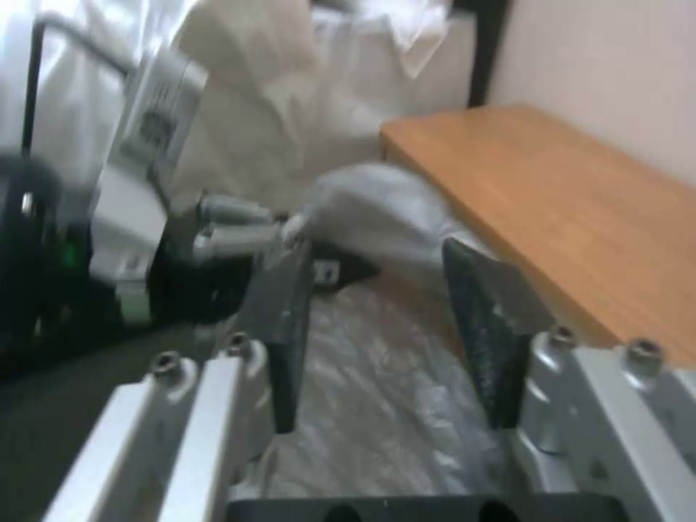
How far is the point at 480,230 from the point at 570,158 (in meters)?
0.237

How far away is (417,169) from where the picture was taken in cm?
46.2

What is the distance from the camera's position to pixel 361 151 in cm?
57.8

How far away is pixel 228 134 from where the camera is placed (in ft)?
1.471

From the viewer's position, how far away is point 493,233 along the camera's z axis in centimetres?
36.8

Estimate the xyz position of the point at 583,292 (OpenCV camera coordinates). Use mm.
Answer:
(210, 21, 311)

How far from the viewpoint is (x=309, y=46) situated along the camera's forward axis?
44.8 cm

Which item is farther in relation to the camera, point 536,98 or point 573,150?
point 536,98

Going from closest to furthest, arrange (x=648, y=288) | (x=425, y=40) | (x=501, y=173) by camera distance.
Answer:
(x=648, y=288), (x=501, y=173), (x=425, y=40)

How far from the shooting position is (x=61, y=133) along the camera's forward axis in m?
0.335

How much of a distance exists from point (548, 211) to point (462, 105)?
0.372 metres

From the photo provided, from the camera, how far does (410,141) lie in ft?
1.664

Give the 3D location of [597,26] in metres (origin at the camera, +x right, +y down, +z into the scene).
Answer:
(0.382, -0.270, 0.533)

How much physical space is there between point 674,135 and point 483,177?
11.24 inches

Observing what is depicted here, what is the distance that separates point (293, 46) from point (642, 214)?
447mm

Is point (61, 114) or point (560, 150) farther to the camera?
point (560, 150)

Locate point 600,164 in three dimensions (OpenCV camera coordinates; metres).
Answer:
(0.366, -0.105, 0.506)

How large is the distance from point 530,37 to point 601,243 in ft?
1.282

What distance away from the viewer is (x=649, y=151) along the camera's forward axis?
0.507 m

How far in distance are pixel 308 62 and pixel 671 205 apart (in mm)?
479

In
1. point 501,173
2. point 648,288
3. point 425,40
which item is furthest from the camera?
point 425,40

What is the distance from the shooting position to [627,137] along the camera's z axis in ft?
1.729
